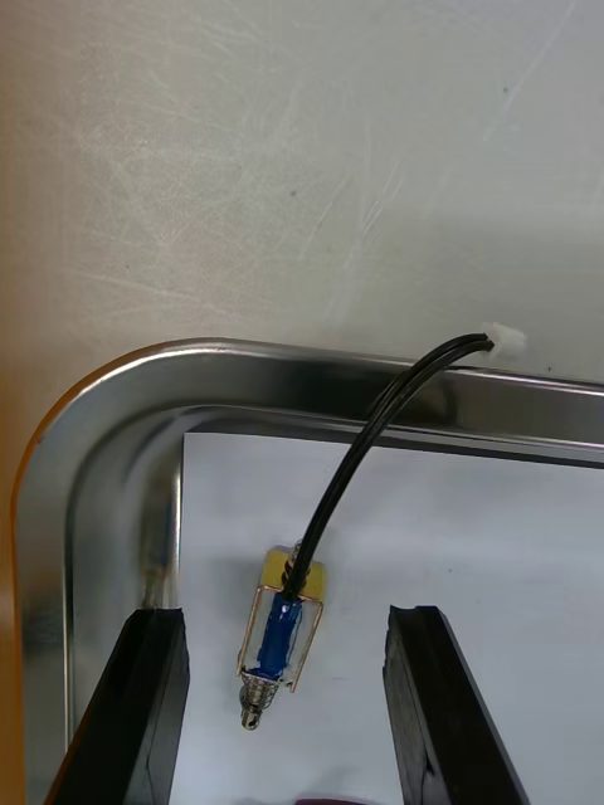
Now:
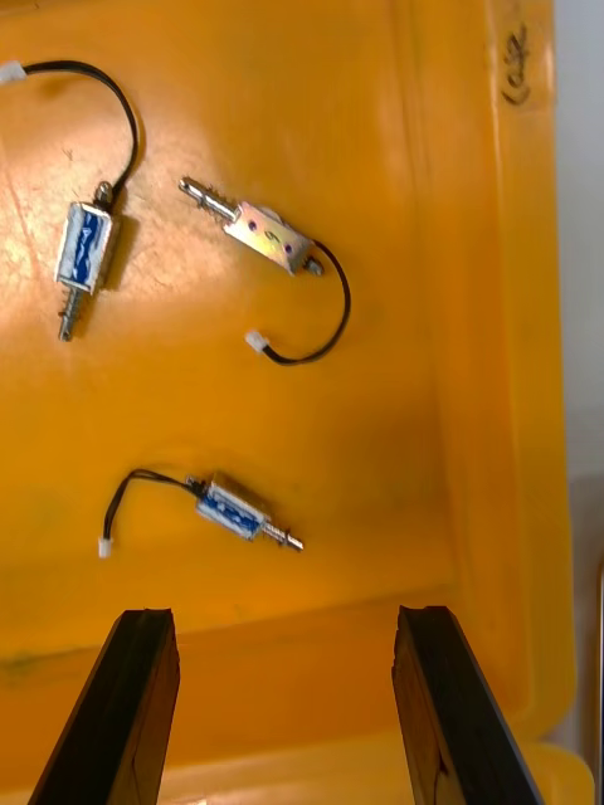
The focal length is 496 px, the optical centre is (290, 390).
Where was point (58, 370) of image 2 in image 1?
out of view
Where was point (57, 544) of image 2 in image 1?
out of view
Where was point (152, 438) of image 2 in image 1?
out of view
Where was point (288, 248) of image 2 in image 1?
out of view
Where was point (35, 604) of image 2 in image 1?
out of view
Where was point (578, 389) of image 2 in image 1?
[128, 134]
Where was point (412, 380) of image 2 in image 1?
out of view
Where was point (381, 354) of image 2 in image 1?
out of view
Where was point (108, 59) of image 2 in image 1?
out of view
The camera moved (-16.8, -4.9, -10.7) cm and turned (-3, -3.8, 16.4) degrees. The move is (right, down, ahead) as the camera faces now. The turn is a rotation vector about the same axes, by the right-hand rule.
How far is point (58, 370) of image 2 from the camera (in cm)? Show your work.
Same point in image 1: out of view, so can't triangulate
Depth by eye ≈ 20.7 cm
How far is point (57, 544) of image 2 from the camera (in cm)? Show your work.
Same point in image 1: out of view, so can't triangulate
Depth by eye ≈ 23.1 cm
